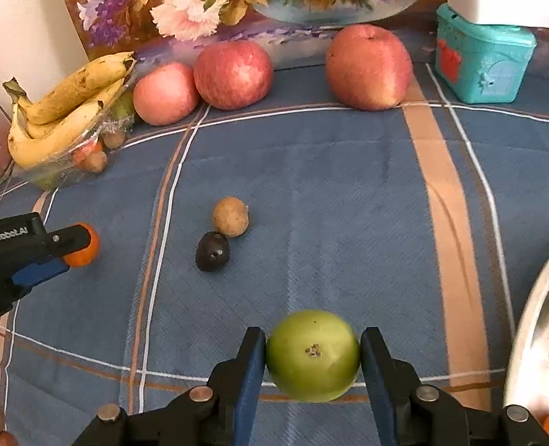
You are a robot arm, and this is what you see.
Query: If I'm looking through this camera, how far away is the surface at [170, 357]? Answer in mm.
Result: Maybe 180 mm.
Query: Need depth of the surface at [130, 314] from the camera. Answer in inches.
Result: The depth is 8.0 in.
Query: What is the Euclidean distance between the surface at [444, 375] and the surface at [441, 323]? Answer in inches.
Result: Best guess: 1.2 in.
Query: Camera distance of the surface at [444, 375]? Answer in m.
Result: I'd say 0.135 m.
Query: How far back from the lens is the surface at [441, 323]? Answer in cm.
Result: Somewhere near 15.0 cm.
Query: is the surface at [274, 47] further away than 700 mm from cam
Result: no
